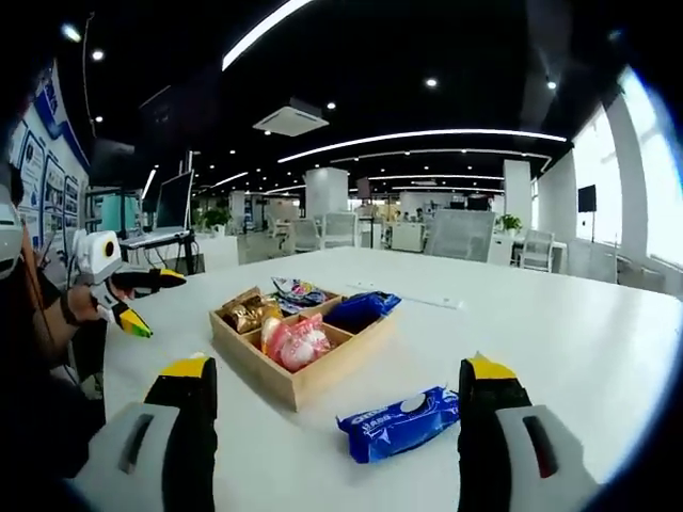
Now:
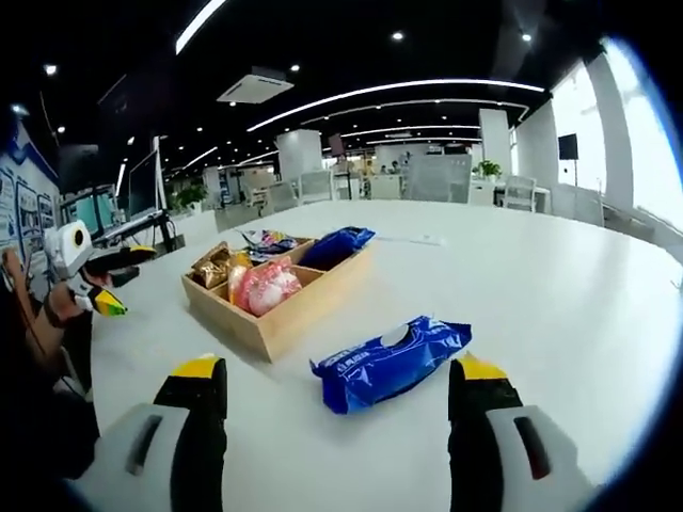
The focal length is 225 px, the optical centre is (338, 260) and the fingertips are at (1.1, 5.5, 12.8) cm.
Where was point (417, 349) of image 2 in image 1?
[431, 416]
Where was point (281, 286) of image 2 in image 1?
[312, 344]
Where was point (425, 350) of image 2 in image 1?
[437, 417]
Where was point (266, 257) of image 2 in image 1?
[296, 309]
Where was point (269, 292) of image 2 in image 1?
[301, 349]
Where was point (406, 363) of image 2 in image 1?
[420, 426]
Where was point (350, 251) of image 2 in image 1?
[377, 315]
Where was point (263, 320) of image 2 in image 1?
[296, 376]
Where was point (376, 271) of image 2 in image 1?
[398, 334]
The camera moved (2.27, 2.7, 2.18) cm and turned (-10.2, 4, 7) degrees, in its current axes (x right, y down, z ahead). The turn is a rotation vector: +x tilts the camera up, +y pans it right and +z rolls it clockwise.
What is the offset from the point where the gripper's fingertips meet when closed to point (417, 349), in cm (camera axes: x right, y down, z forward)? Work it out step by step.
In image 1: (431, 416)
Lens distortion: too large to triangulate
Estimated depth ≈ 13.5 cm
Right of the camera ≈ 5.3 cm
Down from the camera ≈ 6.0 cm
From the fingertips = (right, down, depth) − fingertips = (5.3, 6.0, 13.5) − (1.1, 5.5, 12.8) = (4.2, 0.5, 0.7) cm
Between the fingers? maybe
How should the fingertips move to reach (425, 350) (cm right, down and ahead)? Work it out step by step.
In image 1: (437, 417)
Lens distortion: too large to triangulate
Estimated depth ≈ 13.4 cm
Right of the camera ≈ 5.8 cm
Down from the camera ≈ 6.1 cm
From the fingertips = (right, down, depth) − fingertips = (5.8, 6.1, 13.4) − (1.1, 5.5, 12.8) = (4.7, 0.6, 0.6) cm
Between the fingers? maybe
